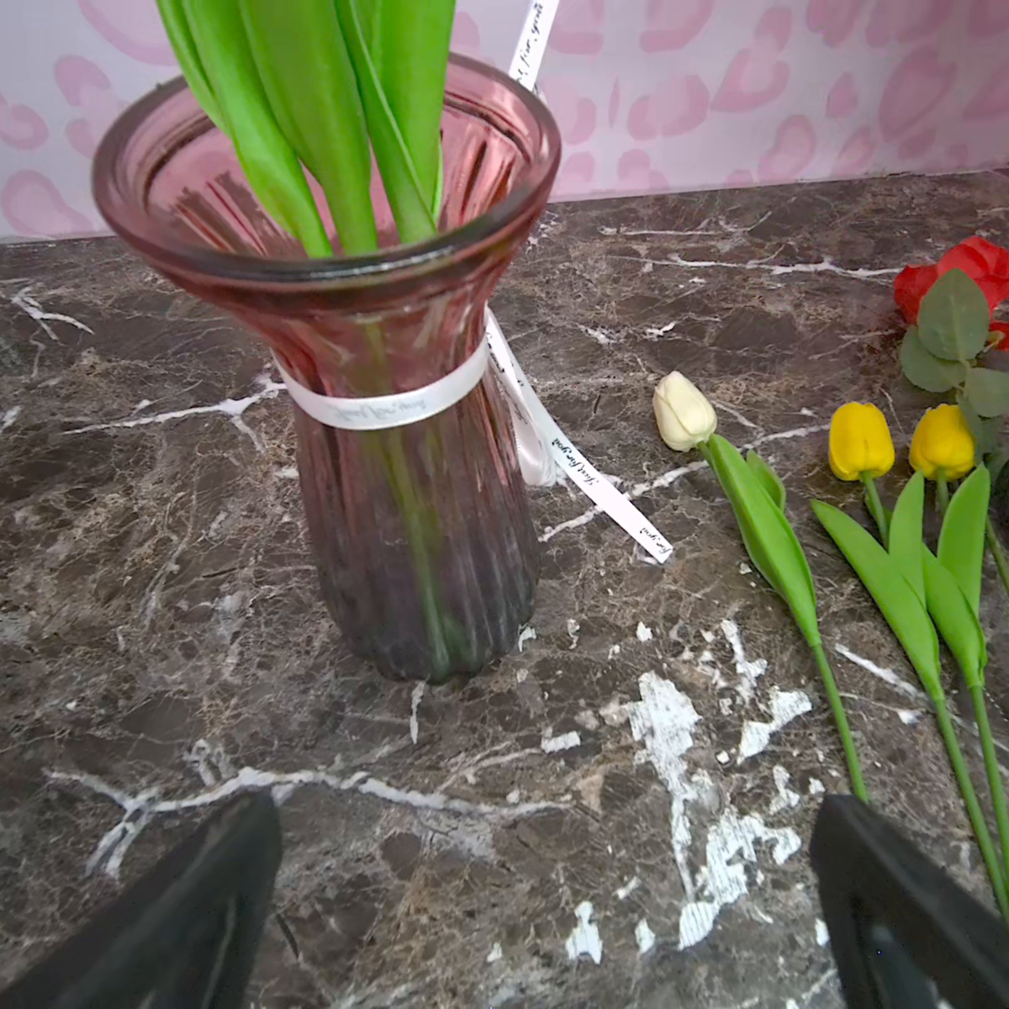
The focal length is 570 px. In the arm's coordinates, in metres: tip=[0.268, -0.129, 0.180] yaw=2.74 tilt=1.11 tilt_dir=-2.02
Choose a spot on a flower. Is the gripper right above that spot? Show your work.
Flower: at (861, 439)
Spot straight below the gripper: (506, 900)
Offset right in the image ~ 0.201 m
Offset up in the image ~ 0.212 m
Image right, in the arm's axes = (cos(yaw), sin(yaw)) = (cos(2.74), sin(2.74)) = (-0.920, 0.391)
Image up, in the arm's axes = (-sin(yaw), cos(yaw)) = (-0.391, -0.920)
Move = offset right * image right + offset up * image up = 0.201 * (-0.920, 0.391) + 0.212 * (-0.391, -0.920) = (-0.268, -0.116) m
Target = tip + move = (0.268, -0.129) + (-0.268, -0.116) = (0.000, -0.245) m
Length of the move = sqrt((-0.268)**2 + (-0.116)**2) = 0.292 m
Lined up (within 0.02 m)? 0.292 >= 0.02, so no
